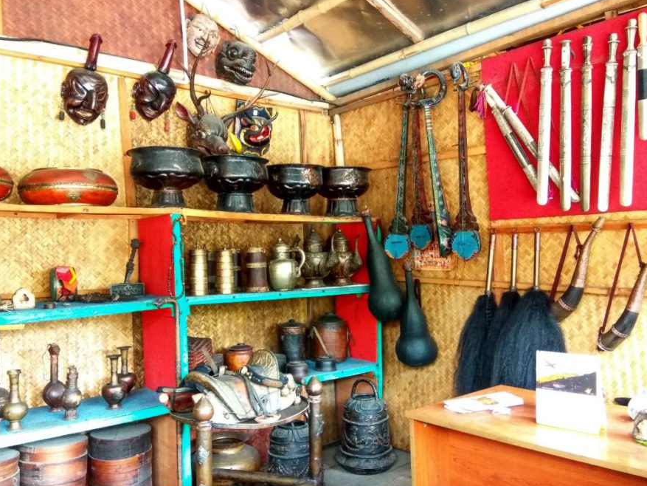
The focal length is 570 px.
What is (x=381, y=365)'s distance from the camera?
393 cm

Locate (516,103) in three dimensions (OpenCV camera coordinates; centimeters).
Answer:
(107, -78, 319)

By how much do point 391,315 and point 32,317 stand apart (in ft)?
6.83

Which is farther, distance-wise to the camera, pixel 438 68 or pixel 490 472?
pixel 438 68

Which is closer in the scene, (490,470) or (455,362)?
(490,470)

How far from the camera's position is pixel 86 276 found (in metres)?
3.25

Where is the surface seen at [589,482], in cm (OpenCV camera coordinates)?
(84, 76, 181)

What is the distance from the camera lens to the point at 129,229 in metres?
3.39

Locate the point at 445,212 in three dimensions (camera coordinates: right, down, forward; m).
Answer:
(0.75, -0.19, 3.53)

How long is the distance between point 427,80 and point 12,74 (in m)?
2.41

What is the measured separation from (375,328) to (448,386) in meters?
0.61

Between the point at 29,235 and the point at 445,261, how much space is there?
242cm

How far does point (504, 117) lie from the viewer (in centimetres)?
322

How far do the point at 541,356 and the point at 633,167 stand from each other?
1.21m

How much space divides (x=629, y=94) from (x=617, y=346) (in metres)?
1.22

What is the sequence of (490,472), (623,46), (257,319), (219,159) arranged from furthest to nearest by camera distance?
(257,319) > (219,159) > (623,46) > (490,472)

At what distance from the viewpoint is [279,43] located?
4.03m

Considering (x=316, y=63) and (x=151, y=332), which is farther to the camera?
(x=316, y=63)

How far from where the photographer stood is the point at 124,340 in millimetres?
3373

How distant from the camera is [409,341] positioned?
11.9 feet

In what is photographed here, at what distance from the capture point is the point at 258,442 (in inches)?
153

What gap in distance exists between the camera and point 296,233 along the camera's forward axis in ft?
13.8

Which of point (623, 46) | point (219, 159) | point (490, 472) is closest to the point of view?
point (490, 472)
